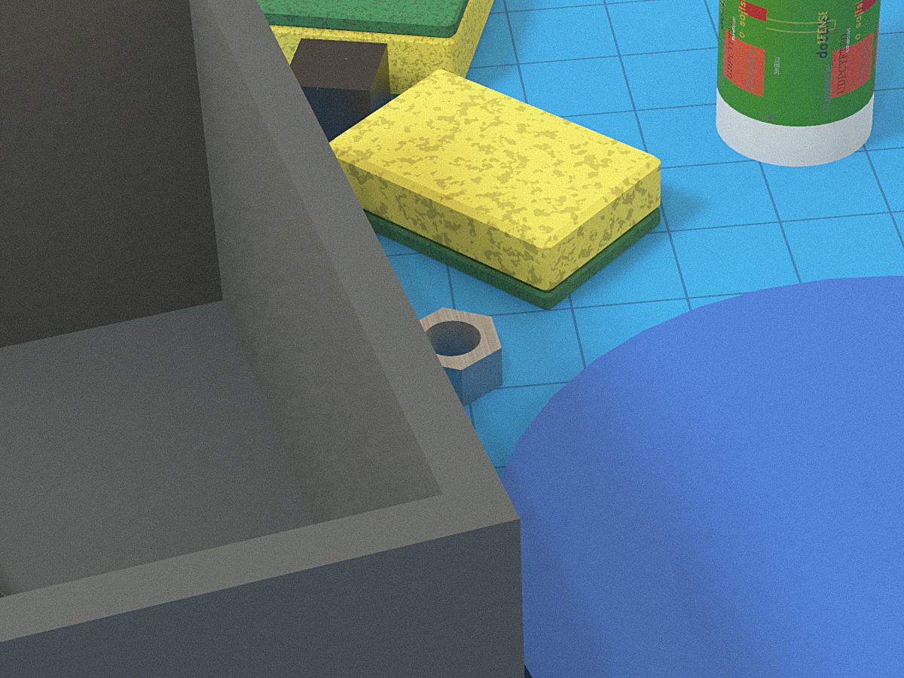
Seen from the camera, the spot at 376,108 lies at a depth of 841 mm.
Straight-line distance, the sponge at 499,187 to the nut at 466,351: 56 mm.
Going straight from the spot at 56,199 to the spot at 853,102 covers 252 mm.
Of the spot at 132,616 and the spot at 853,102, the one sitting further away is the spot at 853,102.
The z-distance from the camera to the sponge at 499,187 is 790 mm.
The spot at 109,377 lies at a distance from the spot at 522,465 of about 131 mm.
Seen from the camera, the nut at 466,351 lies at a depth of 763 mm.
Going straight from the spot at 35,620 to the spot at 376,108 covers 357 mm.
